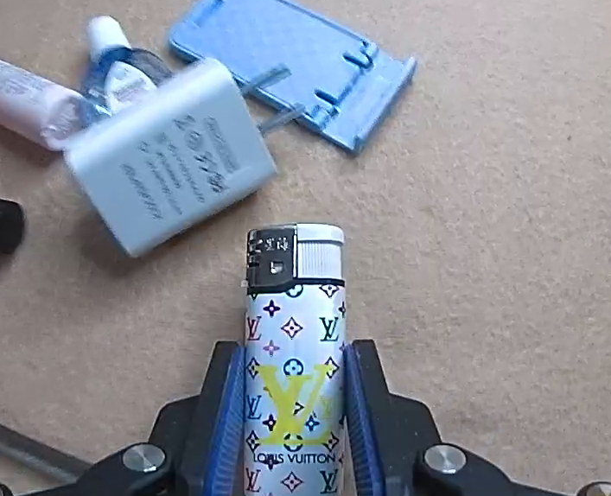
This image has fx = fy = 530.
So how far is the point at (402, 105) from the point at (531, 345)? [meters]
~0.083 meters.

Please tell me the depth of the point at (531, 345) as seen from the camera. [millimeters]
~142 millimeters.

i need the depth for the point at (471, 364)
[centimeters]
~14.1 centimeters.

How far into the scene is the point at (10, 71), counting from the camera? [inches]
~6.0 inches.

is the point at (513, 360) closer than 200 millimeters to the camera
Yes.

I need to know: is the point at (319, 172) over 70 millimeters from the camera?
Yes.

